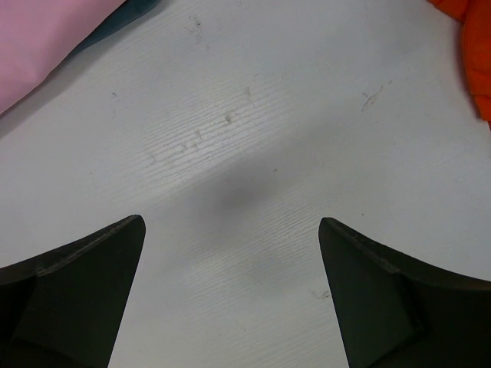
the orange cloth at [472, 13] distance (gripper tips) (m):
0.275
